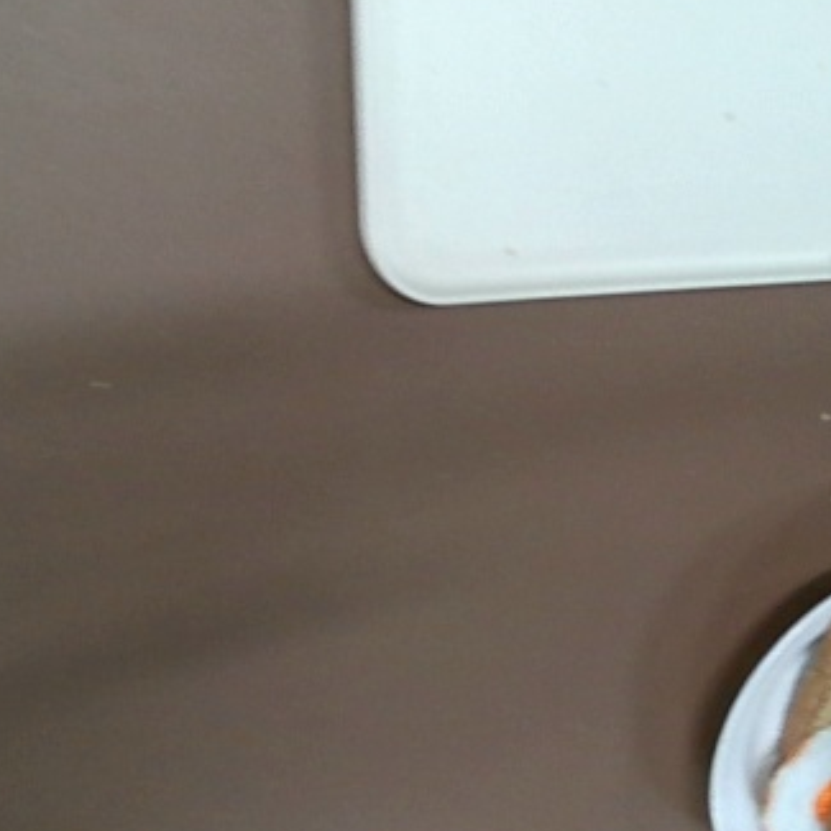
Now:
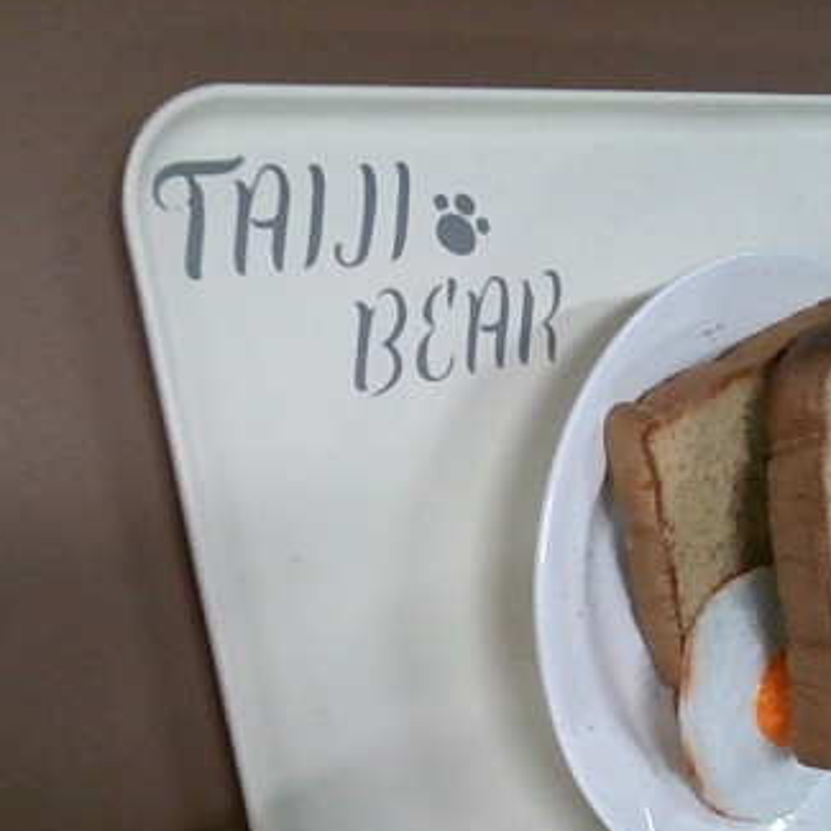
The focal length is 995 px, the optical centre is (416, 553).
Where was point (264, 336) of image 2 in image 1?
out of view
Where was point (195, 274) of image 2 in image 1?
out of view
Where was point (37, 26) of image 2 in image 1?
out of view
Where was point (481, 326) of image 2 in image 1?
out of view
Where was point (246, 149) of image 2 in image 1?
out of view
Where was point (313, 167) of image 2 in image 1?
out of view
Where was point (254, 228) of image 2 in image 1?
out of view
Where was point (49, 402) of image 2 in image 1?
out of view
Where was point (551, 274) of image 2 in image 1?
out of view
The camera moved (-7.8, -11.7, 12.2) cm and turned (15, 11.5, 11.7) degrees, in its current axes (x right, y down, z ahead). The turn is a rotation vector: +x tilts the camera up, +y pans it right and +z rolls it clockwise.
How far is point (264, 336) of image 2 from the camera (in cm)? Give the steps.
In image 1: out of view, so can't triangulate
Estimated depth ≈ 27.4 cm
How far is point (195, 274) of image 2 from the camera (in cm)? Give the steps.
In image 1: out of view, so can't triangulate
Estimated depth ≈ 26.3 cm
